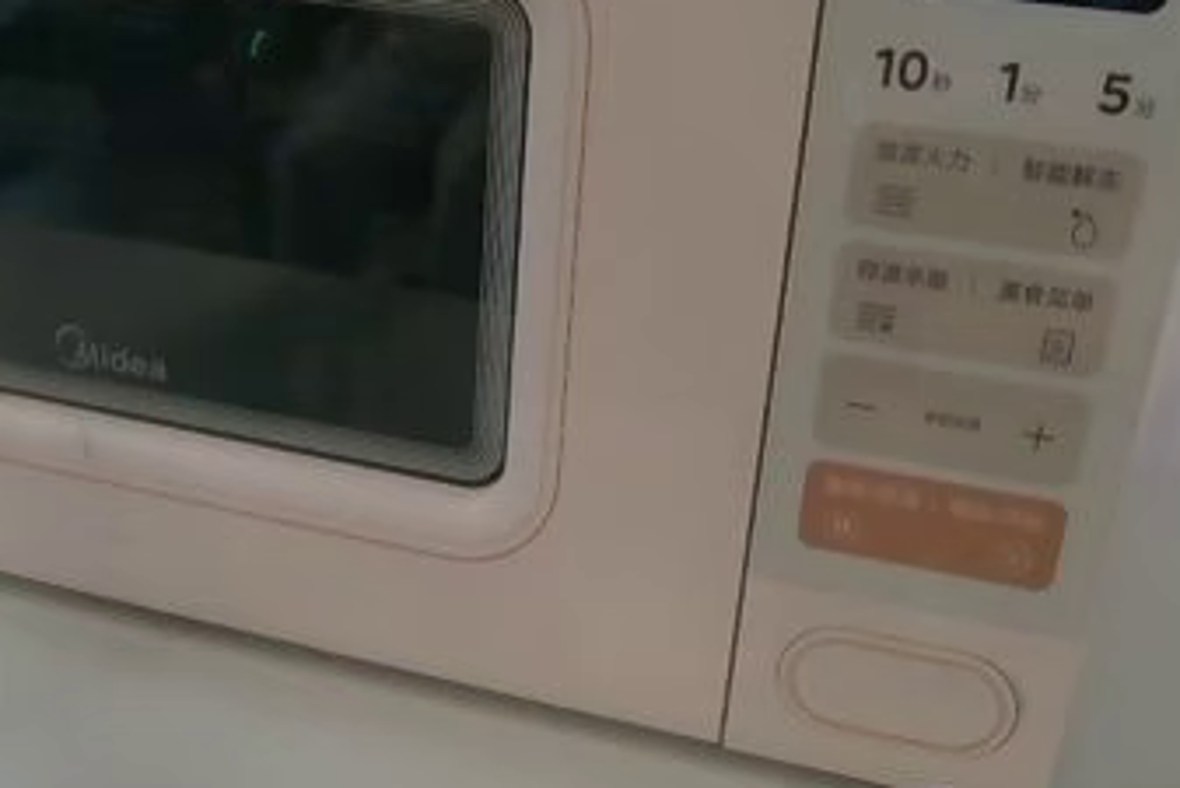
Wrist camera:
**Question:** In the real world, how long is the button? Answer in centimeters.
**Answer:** 5.5

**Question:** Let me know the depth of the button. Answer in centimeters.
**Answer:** 33.1

